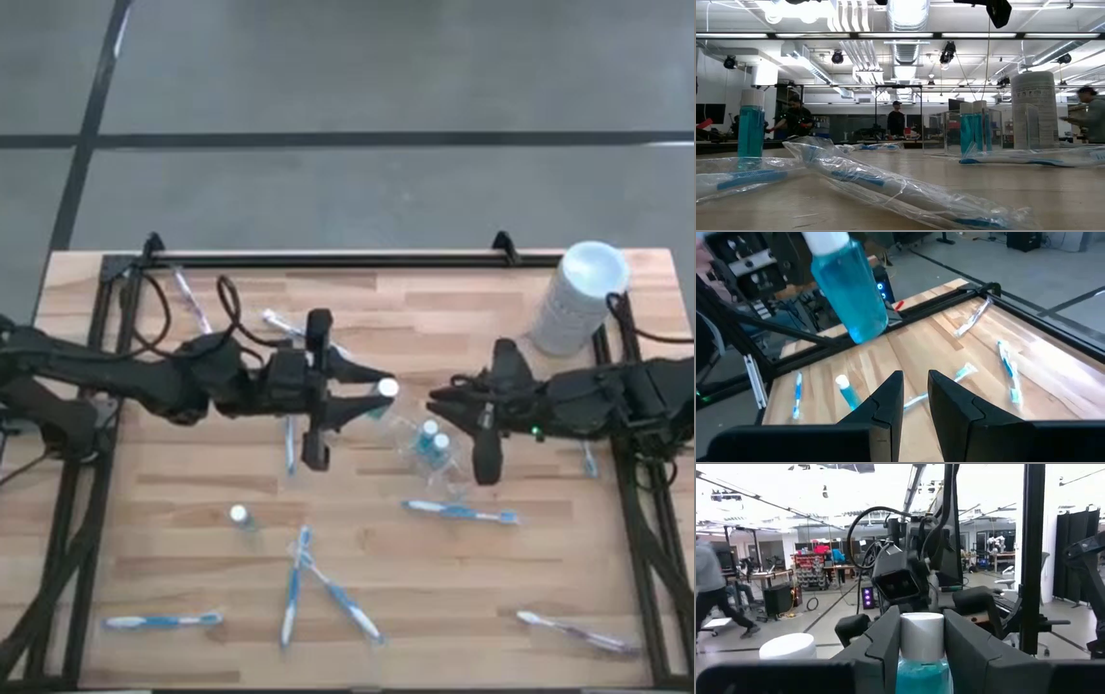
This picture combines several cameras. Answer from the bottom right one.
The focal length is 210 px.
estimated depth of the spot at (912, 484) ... 11 feet
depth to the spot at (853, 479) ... 14 feet
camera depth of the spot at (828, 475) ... 14 feet
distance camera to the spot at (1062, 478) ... 12 feet
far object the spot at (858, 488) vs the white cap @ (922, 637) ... the spot at (858, 488)
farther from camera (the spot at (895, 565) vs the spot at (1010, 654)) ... the spot at (895, 565)
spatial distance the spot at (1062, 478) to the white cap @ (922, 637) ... 17 feet
